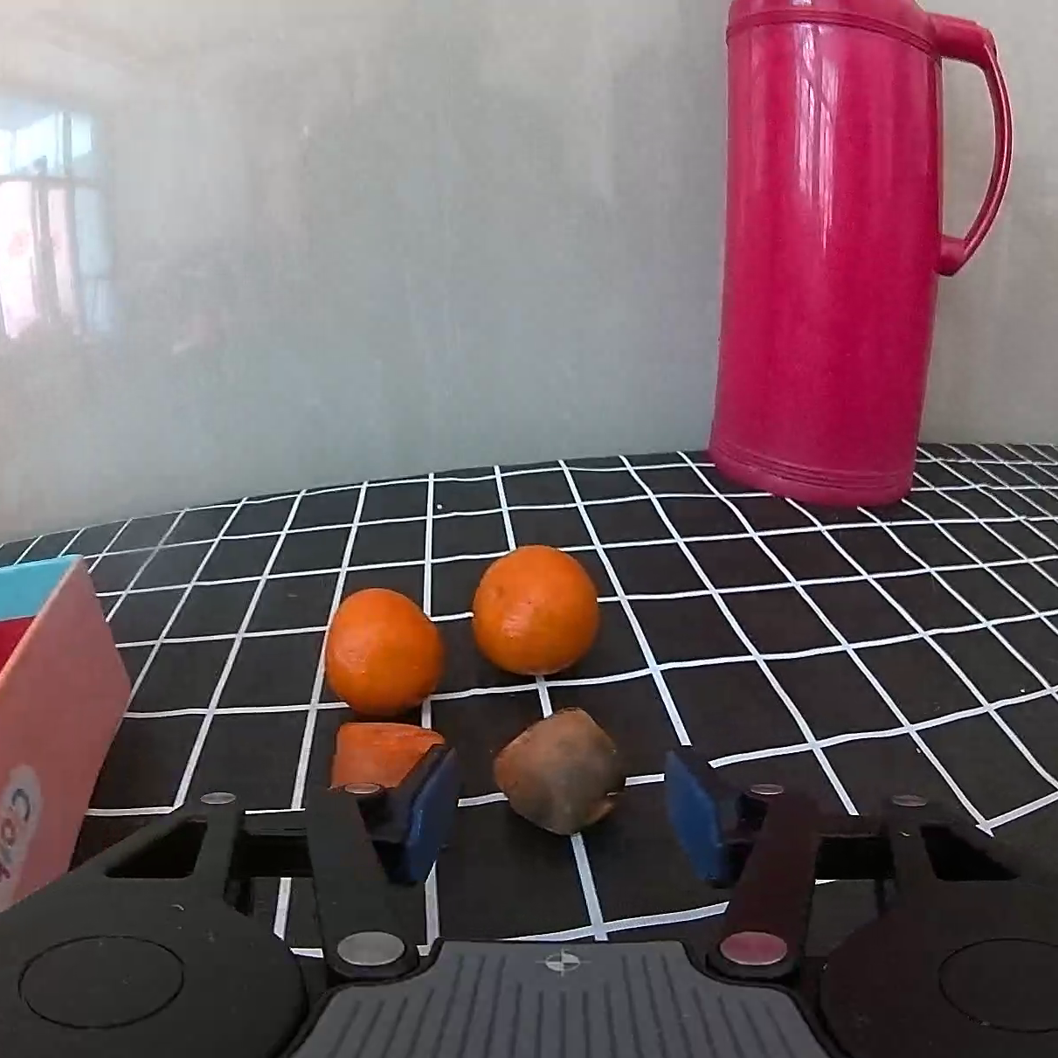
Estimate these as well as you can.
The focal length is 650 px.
To place the cloth seen at (870, 628) at the kiwi, the robot would have to move it horizontally to the left in the image.
the kiwi is the destination; in depth from the camera, the cloth seen at (870, 628) goes closer
